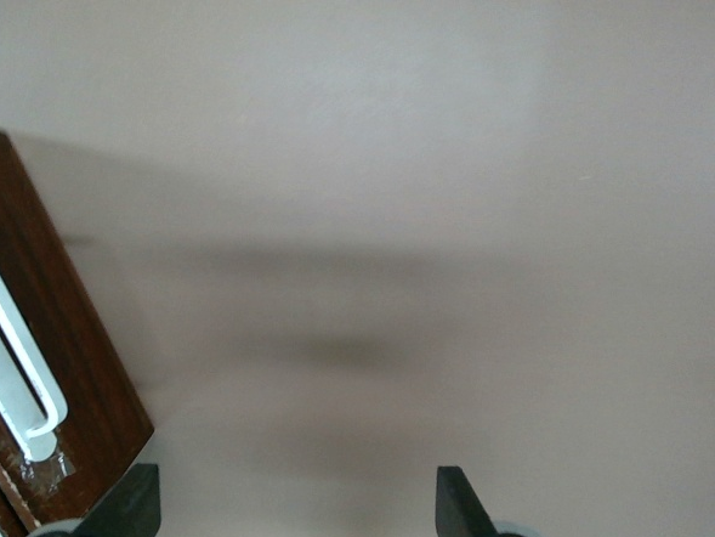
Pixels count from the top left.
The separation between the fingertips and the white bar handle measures 12.1 in.
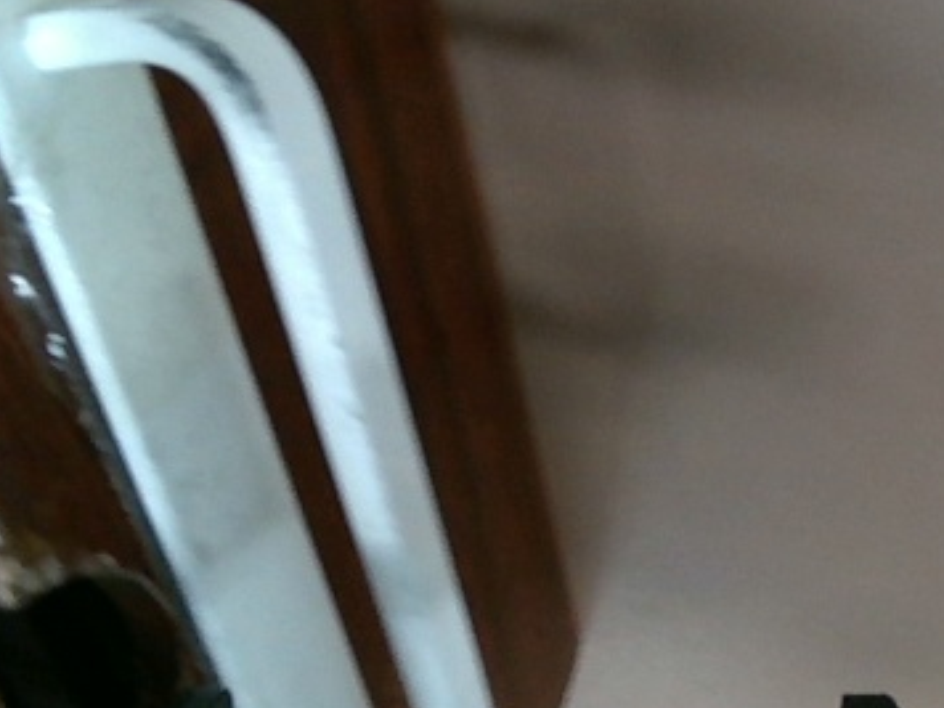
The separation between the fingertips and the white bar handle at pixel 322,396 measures 2.1 in.
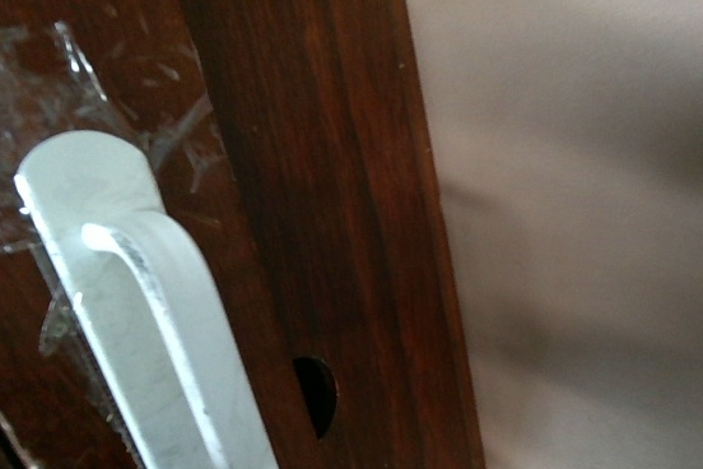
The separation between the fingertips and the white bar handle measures 2.7 in.
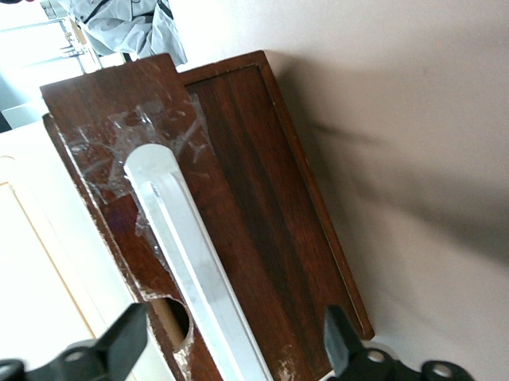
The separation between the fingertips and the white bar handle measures 2.3 in.
